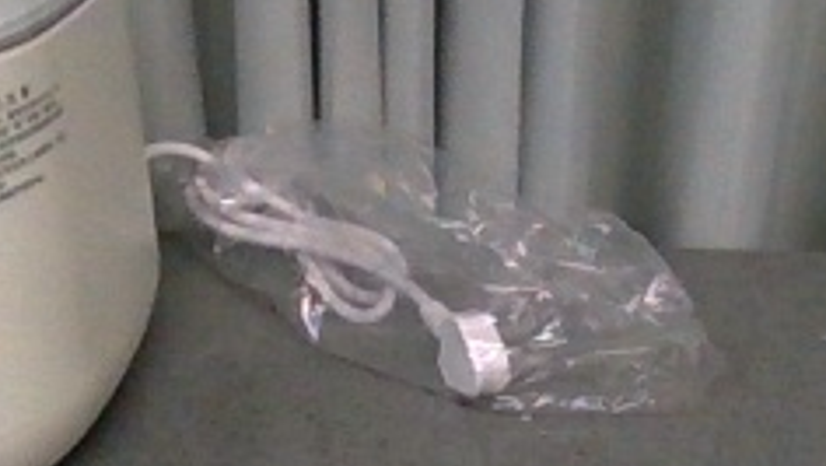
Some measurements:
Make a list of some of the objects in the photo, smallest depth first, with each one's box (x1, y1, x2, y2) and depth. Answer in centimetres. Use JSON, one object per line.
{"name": "white power cord", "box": [147, 144, 511, 399], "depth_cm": 59.2}
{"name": "clear plastic bag", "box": [154, 126, 721, 413], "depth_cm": 59.6}

